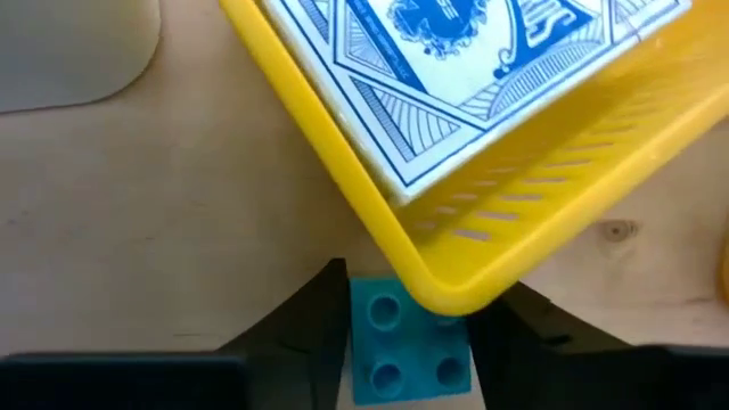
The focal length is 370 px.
Am I right that the spot at (198, 281) is closer to the camera than the blue-white card box located at (457, 68), or not? Answer yes or no.
=> No
Check whether the spot at (476, 223) lies at a greater depth than the spot at (29, 260). Answer yes or no.
=> No
The yellow bin located at (535, 171) and the spot at (178, 129): which one is nearer to the camera?
=> The yellow bin located at (535, 171)
Range to the small teal-blue brick located at (406, 341)?
=> 3.6 inches
Say the depth of the spot at (160, 316).
=> 4.1 inches
what depth is the spot at (398, 185) at
=> 3.0 inches
